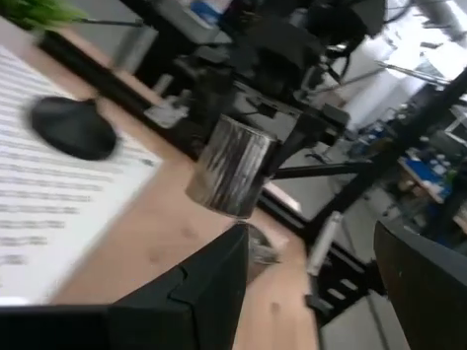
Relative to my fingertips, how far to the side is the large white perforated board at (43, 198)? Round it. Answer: Estimate: 15 cm left.
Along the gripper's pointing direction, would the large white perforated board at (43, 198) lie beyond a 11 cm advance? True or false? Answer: False.
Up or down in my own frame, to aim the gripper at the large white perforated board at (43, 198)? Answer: Move down.
